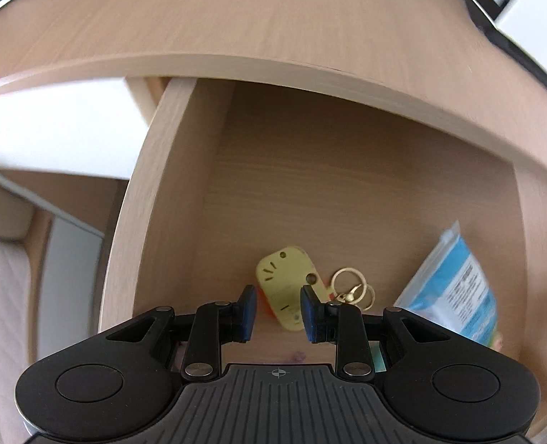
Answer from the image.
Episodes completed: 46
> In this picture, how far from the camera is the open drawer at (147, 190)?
10.5 cm
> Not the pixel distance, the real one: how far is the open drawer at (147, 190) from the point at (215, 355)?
7.2 cm
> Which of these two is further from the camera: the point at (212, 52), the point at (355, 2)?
the point at (355, 2)
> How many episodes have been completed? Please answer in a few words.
46 episodes
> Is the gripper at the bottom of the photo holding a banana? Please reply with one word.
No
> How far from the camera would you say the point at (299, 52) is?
10.5 cm
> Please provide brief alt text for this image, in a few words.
Black gripper above a drawer of small items
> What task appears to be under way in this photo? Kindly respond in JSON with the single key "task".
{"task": "reaching into an open drawer, possibly to pick up or place a small item"}
